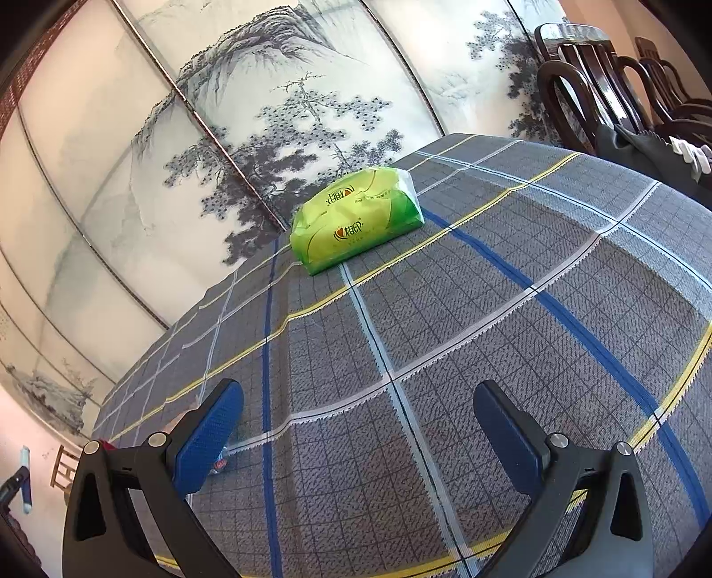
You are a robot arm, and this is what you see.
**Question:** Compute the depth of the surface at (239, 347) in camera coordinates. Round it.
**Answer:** 29 centimetres

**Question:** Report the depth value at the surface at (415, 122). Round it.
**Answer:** 59 centimetres

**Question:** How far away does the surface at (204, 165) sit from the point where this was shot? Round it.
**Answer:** 50 centimetres

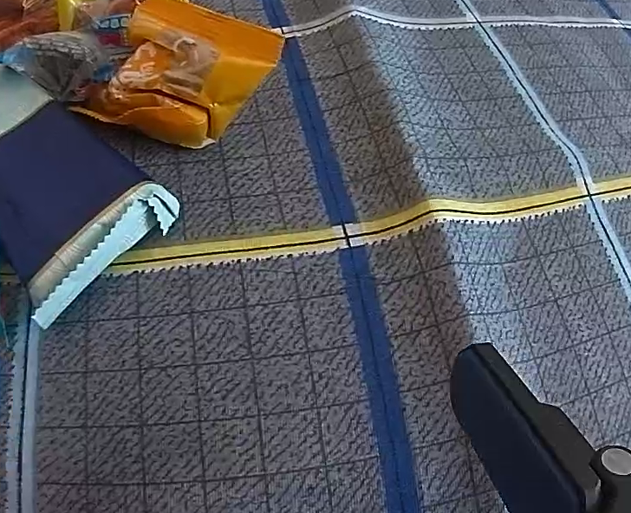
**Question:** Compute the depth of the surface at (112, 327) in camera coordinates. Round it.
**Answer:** 15 centimetres

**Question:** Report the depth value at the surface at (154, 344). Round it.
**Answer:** 15 centimetres

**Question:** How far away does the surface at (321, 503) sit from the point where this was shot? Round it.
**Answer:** 13 centimetres

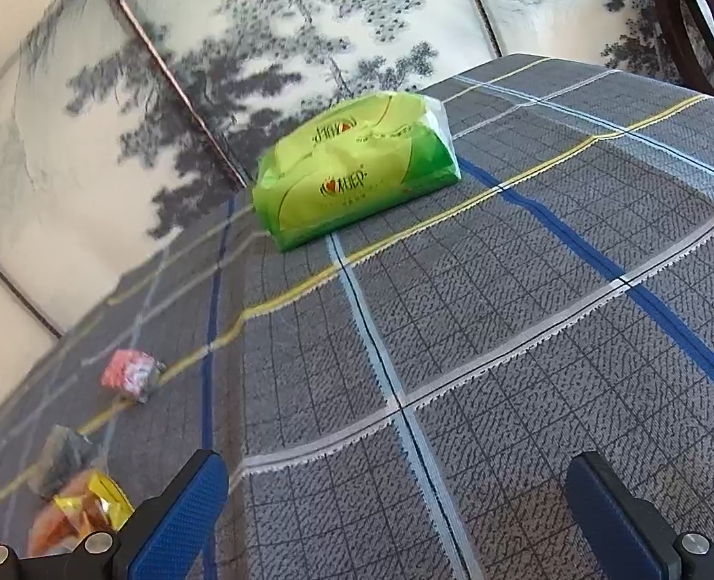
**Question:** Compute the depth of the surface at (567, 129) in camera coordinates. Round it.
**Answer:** 25 centimetres

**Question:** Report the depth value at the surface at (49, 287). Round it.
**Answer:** 64 centimetres

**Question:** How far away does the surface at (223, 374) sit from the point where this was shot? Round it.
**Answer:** 23 centimetres

